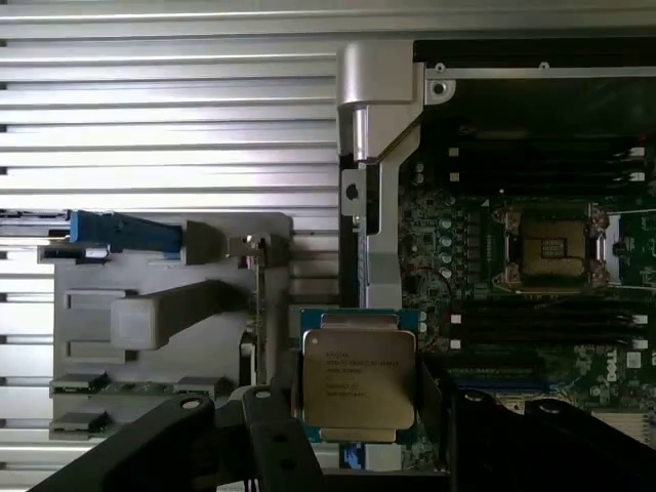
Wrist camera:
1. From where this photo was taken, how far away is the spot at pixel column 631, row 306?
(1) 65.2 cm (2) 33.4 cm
2
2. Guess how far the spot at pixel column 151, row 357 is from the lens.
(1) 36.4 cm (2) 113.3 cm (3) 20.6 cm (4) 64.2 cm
1
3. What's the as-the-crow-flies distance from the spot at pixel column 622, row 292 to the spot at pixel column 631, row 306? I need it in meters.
0.013 m
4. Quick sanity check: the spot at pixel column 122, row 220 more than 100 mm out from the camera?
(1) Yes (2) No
1
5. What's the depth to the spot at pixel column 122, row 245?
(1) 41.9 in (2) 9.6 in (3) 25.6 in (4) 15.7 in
2
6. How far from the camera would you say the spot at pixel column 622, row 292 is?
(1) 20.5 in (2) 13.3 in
2
